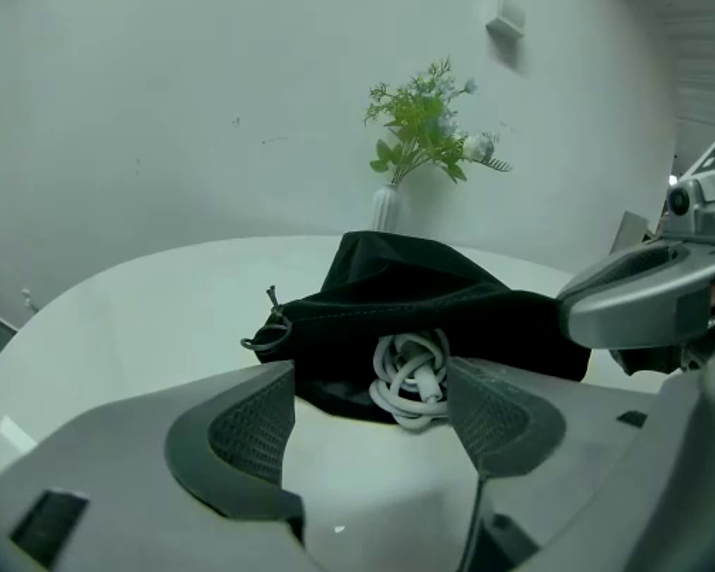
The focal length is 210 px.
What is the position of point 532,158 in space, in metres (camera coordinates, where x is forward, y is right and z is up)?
(0.407, 0.471, 0.335)

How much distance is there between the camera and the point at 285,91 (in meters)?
0.29

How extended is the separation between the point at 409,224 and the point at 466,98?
1.050ft

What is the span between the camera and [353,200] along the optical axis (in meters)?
0.42

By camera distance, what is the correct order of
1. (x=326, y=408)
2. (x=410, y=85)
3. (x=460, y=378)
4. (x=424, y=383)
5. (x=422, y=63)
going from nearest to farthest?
(x=460, y=378) < (x=424, y=383) < (x=326, y=408) < (x=410, y=85) < (x=422, y=63)

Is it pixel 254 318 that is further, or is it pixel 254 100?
pixel 254 100

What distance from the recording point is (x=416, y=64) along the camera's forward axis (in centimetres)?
28.4

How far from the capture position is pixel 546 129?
0.36 metres

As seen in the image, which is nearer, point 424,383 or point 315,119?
point 424,383

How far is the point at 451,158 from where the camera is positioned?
0.28 metres

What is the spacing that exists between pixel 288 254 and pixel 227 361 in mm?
216

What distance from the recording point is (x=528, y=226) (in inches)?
20.12

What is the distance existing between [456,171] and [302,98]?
313 mm

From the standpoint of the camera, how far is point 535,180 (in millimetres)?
441

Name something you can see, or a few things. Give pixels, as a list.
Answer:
- bag (402, 288)
- coiled white cord (412, 378)

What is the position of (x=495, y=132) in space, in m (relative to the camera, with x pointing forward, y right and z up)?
(0.370, 0.326, 0.358)

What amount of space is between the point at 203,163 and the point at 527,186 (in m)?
0.79

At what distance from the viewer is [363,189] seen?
0.41m
